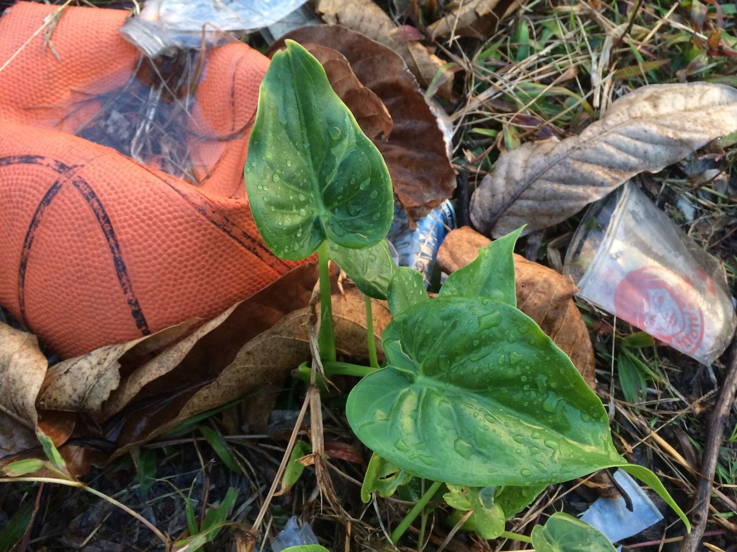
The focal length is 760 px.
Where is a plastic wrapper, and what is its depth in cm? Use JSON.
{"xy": [421, 237], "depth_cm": 61.7}
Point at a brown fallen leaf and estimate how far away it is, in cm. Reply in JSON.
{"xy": [265, 363], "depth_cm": 50.9}
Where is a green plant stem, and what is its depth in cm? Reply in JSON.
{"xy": [325, 307], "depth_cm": 48.3}
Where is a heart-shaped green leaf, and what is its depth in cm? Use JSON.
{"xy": [484, 401], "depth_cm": 38.4}
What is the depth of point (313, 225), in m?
0.434
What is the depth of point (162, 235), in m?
0.479
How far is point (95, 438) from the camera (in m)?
0.519
